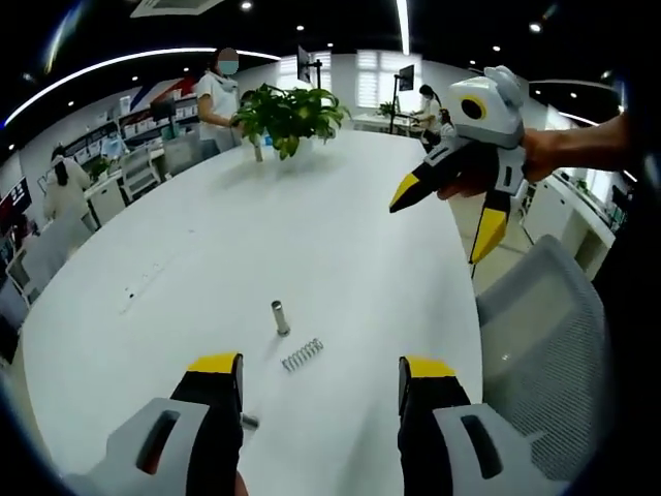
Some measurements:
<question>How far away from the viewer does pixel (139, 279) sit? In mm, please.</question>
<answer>328 millimetres.</answer>
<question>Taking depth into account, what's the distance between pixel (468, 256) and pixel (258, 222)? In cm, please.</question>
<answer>182.3 centimetres.</answer>
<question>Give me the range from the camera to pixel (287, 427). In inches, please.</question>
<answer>6.8 inches.</answer>
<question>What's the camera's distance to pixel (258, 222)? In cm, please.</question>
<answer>46.5 centimetres.</answer>
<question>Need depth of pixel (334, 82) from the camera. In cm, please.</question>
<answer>415.7 centimetres.</answer>
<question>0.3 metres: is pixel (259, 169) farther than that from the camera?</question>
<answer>Yes.</answer>
